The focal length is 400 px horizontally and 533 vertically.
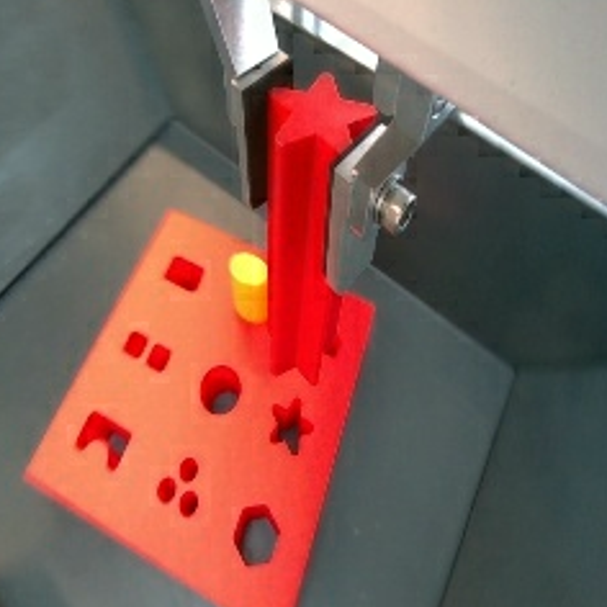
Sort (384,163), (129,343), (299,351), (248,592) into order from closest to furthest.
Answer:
(384,163), (299,351), (248,592), (129,343)

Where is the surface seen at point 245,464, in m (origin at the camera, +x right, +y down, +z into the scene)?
(-0.048, 0.100, 0.330)

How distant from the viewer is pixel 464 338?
0.44 metres

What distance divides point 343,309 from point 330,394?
0.07 metres

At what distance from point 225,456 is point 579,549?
0.900 feet

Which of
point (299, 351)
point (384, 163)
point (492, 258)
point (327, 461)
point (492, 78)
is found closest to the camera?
point (492, 78)

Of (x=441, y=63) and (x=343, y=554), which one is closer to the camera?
(x=441, y=63)

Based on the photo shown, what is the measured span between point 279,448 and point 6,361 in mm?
298

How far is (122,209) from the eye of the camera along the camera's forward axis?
482mm

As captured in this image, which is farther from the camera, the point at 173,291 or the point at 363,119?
the point at 173,291

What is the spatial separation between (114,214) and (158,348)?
0.609 ft

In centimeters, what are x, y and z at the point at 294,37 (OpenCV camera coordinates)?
(-0.9, -20.1, 40.1)

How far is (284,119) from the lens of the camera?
13.3cm

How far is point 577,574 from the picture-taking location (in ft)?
0.97

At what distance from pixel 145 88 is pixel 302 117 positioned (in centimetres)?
47.6

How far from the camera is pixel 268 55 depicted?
0.433 ft

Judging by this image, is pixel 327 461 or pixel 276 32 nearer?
pixel 327 461

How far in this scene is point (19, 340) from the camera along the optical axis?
0.41 metres

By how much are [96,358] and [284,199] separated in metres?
0.29

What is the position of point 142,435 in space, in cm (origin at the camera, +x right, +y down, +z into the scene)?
(-13.6, 8.4, 33.2)

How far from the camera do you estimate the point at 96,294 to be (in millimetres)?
436

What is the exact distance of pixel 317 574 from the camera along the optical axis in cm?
34.7

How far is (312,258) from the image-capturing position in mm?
149
